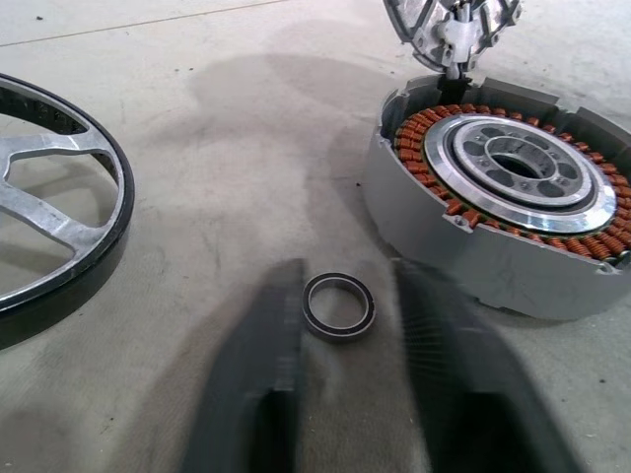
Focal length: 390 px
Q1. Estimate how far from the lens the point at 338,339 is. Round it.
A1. 10 centimeters

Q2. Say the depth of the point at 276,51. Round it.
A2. 20 centimeters

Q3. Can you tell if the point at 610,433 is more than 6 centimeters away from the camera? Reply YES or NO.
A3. YES

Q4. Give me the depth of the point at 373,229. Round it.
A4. 12 centimeters

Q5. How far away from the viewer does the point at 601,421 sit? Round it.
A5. 9 centimeters

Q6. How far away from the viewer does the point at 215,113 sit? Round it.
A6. 15 centimeters

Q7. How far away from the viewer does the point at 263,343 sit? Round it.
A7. 7 centimeters

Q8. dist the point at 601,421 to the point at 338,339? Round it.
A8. 6 centimeters

